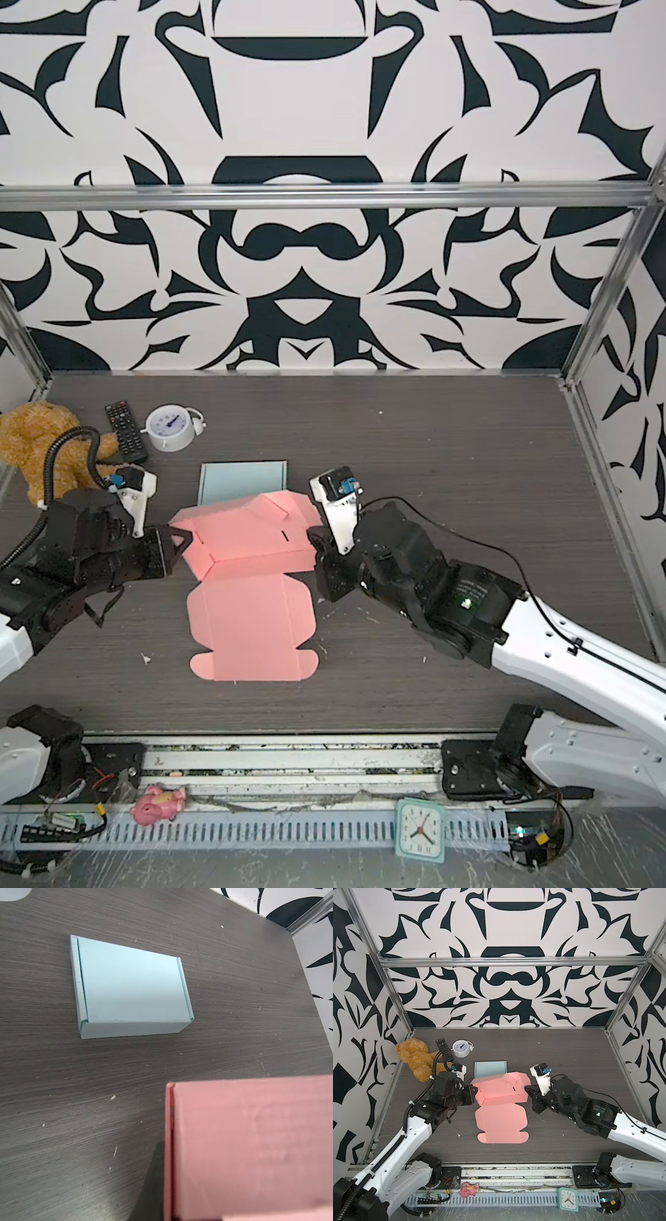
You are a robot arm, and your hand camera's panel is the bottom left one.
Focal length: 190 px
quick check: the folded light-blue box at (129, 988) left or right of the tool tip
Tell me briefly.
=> Looks like left.
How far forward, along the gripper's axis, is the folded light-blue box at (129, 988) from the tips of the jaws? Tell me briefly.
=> 0.181 m along the approach axis.
